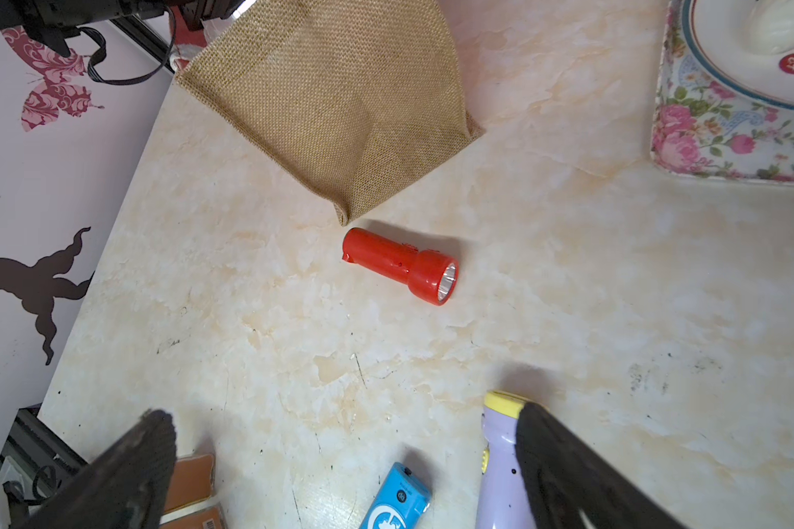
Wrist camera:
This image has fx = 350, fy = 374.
For alignment with the red flashlight seen at column 401, row 265, would you move the gripper left or right? Answer: right
how far forward along the tool axis is the red flashlight seen at column 401, row 265 relative to the finger tips Answer: about 22.9 cm
